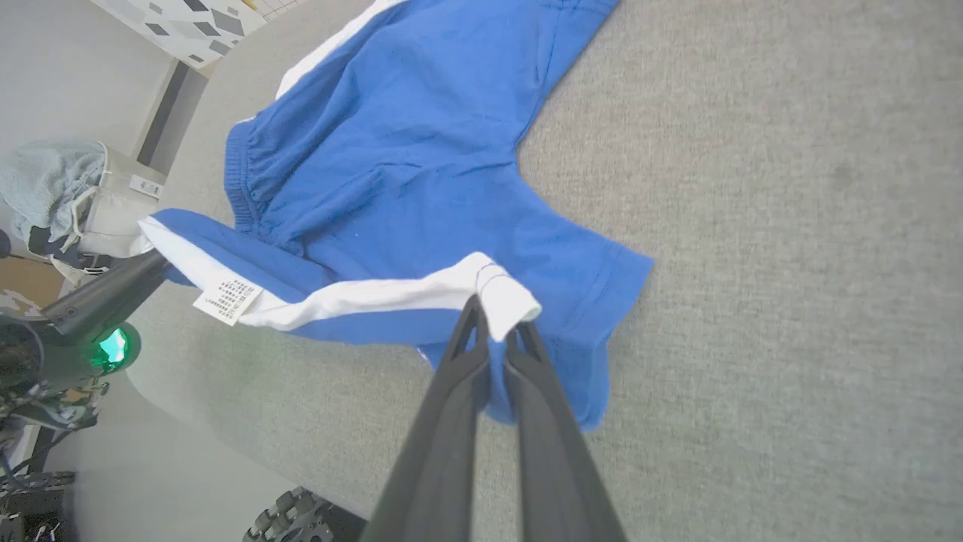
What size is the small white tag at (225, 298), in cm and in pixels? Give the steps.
Actual size: about 2.4 cm
Opposite edges: (212, 315), (243, 278)
Size in the image = sqrt((243 - 212)^2 + (315 - 278)^2) = 48 px
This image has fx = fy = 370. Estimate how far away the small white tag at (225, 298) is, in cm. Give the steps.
Distance from the camera = focal length * actual size / size in the image = 370 * 2.4 / 48 = 18.5 cm
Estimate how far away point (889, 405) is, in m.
0.112
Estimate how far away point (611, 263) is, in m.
0.155
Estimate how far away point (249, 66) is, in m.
0.418
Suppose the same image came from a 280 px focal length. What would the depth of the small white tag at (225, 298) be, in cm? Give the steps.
Distance from the camera = focal length * actual size / size in the image = 280 * 2.4 / 48 = 14.0 cm
